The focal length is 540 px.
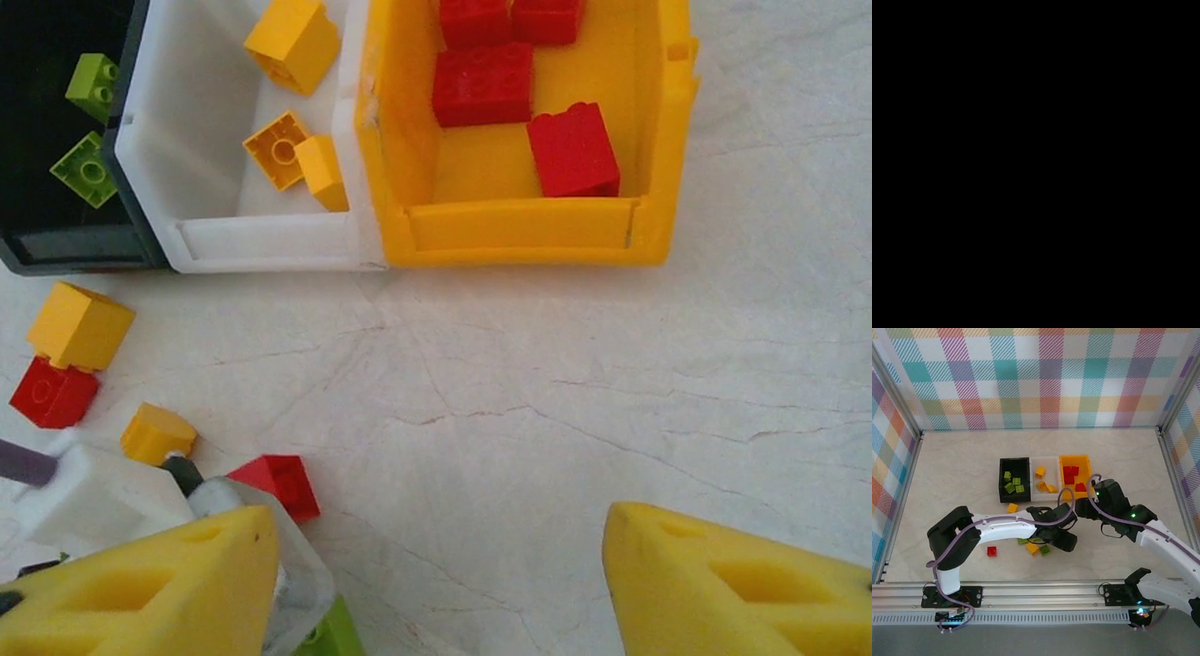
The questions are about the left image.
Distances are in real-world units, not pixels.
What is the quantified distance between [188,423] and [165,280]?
9.0 cm

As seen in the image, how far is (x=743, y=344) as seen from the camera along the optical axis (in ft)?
0.733

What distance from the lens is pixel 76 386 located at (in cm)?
30.1

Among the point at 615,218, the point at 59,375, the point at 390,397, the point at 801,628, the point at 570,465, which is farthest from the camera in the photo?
the point at 59,375

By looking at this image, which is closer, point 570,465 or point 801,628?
point 801,628

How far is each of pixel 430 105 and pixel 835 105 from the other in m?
0.183

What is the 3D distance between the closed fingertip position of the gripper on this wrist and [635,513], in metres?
0.033

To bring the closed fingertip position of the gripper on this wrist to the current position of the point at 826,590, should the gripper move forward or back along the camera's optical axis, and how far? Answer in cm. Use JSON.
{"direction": "back", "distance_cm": 3.1}

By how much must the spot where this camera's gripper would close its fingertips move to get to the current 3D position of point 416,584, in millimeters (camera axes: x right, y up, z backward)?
(-8, -79, -147)

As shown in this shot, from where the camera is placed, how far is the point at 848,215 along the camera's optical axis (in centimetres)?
22.3

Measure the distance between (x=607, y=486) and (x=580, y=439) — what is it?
0.074 ft

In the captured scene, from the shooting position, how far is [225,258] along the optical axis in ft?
0.878

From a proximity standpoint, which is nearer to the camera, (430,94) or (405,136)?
(405,136)

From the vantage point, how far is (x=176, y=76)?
0.273 meters

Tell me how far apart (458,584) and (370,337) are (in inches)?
4.82

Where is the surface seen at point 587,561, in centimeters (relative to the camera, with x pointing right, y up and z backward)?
(6.6, -9.6, -22.2)

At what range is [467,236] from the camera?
227mm

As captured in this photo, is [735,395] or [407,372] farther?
[407,372]

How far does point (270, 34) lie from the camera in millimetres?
296

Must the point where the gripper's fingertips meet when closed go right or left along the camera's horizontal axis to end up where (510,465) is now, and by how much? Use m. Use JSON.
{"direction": "right", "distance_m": 0.035}

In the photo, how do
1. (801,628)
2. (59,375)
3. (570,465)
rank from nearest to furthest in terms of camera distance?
(801,628) → (570,465) → (59,375)

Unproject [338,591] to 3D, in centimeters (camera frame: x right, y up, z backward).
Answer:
(-4.2, -12.2, -24.8)

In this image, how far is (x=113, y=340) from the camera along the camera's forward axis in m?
0.315

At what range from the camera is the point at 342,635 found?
0.231 m

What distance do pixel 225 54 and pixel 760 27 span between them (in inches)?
11.10

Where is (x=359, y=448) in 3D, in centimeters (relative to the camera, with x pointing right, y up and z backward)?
(-3.4, -5.8, -26.2)

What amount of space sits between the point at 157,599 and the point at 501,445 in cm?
19.3
